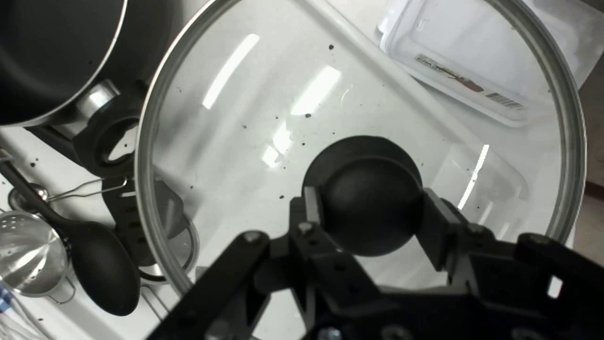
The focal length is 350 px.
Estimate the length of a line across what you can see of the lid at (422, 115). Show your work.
Physical size: about 24.1 cm
Endpoints: (136, 155), (577, 94)
Size in the image = sqrt((577 - 136)^2 + (155 - 94)^2) = 445 px
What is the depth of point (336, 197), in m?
0.149
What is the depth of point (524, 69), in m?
0.315
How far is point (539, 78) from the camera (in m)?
0.312
